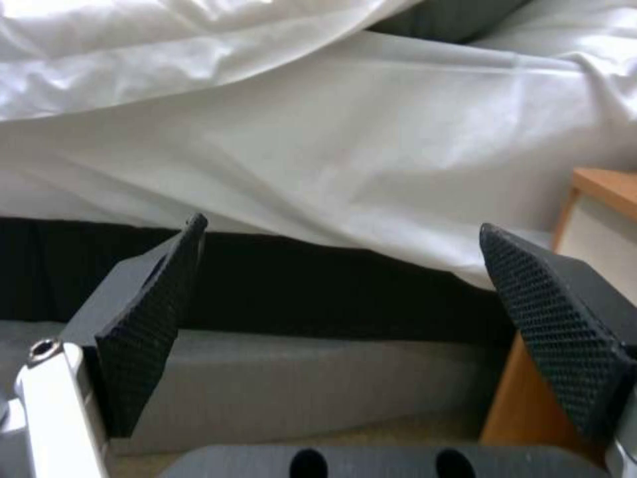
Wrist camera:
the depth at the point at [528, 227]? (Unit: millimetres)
434 mm

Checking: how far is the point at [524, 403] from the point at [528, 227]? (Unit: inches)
9.0 in

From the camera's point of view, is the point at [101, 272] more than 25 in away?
no

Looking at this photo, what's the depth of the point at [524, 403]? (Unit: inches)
20.3 in

